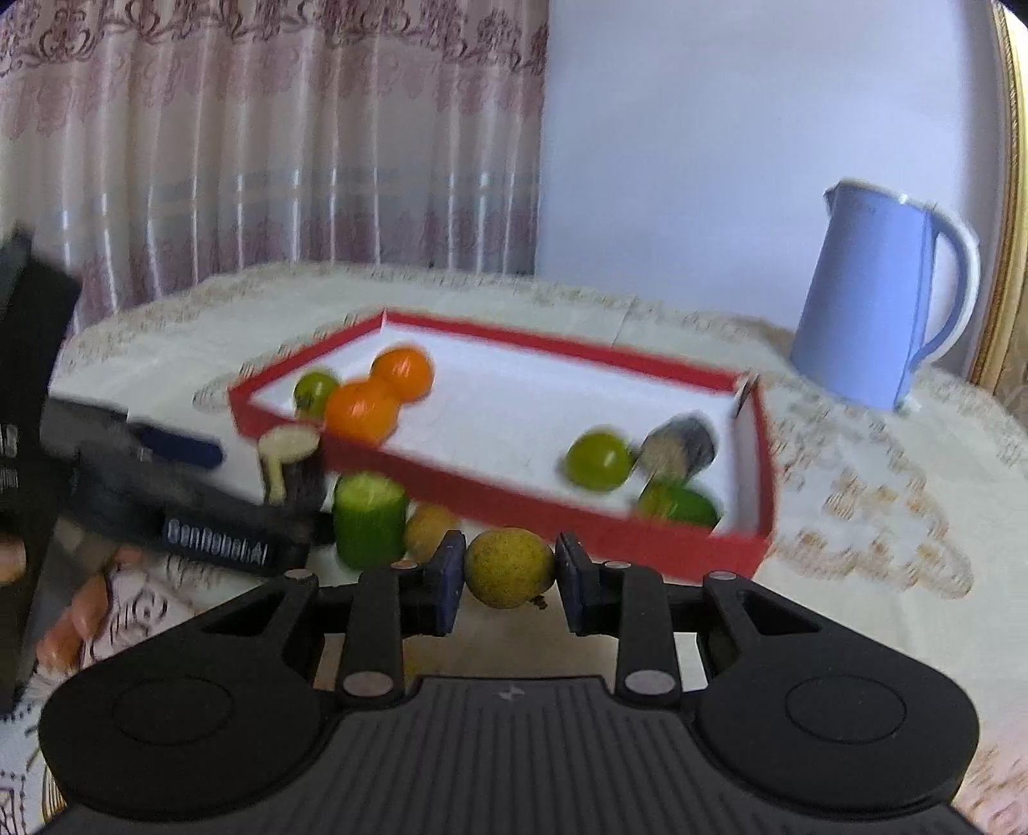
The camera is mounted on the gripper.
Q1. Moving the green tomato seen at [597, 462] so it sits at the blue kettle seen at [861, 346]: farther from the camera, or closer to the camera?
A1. farther

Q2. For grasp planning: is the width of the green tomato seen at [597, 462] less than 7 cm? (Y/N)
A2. Y

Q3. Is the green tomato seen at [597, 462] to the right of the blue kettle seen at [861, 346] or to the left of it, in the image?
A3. left

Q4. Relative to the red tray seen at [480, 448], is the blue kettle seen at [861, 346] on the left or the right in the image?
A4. right

